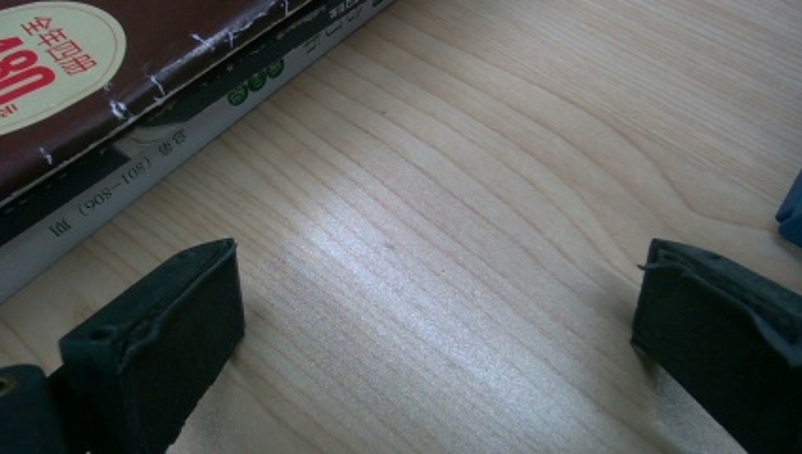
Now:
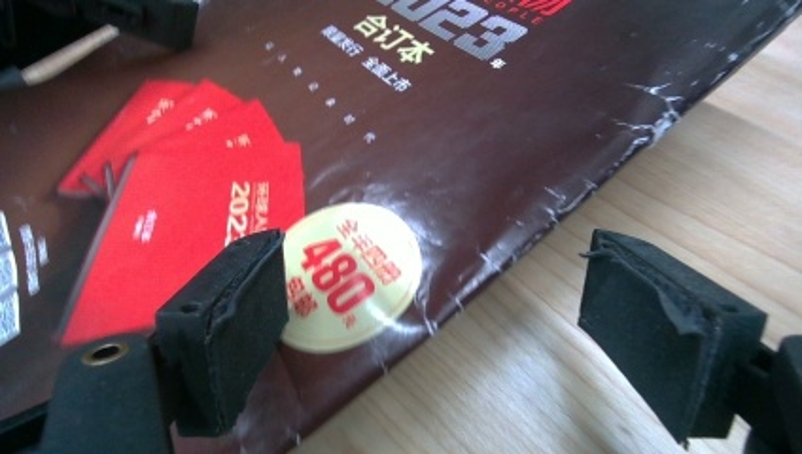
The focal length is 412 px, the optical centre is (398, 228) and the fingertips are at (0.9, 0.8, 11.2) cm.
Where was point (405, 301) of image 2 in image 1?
[92, 88]
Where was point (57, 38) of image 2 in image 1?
out of view
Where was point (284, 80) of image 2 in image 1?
out of view
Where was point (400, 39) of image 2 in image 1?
out of view
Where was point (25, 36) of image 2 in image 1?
out of view
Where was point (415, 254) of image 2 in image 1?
[119, 46]
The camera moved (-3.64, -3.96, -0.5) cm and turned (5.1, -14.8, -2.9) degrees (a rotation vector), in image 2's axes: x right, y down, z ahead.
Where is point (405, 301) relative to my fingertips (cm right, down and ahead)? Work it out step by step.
In image 1: (92, 88)
Lens distortion: small
Without the rotation = (92, 88) rotated by (-5.1, 14.8, 2.9) degrees = (243, 133)
Shift in y = 133 − 301 = -168 px
Pixels from centre = 133 − 228 = -95 px
Depth = (focal length × move down − pixels from centre × move ahead) / shift = (412 × (-3.96) − (-95) × (-0.5)) / (-168) = (-1631.52 − 47.5) / (-168) = -1679.02 / (-168) = 10.0 cm
Right of the camera = (x − centre x) × depth / focal length = (405 − 398) × 10.0 / 412 = 0.2 cm
Down from the camera = (y − centre y) × depth / focal length = (301 − 228) × 10.0 / 412 = 1.8 cm
Offset = (right, down, depth) − fingertips = (0.2, 1.8, 10.0) − (0.9, 0.8, 11.2) = (-0.7, 1.0, -1.2) cm
Between the fingers? yes
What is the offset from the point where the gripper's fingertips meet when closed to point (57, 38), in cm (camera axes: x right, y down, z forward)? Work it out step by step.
In image 1: out of view, so can't triangulate
Depth by eye ≈ 17.8 cm
Right of the camera ≈ -14.9 cm
Down from the camera ≈ -8.3 cm
Offset = (right, down, depth) − fingertips = (-14.9, -8.3, 17.8) − (0.9, 0.8, 11.2) = (-15.8, -9.1, 6.6) cm
Between the fingers? no
